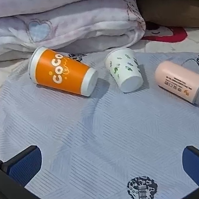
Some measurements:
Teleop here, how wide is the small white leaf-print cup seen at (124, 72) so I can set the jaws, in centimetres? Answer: 6.2
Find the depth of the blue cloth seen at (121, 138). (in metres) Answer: 0.411
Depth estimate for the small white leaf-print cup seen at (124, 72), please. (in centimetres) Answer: 45.6
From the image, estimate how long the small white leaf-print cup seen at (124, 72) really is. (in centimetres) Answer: 10.1
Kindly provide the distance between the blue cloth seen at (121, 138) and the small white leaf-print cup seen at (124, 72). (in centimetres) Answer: 13.5
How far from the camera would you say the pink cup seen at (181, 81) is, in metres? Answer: 0.440
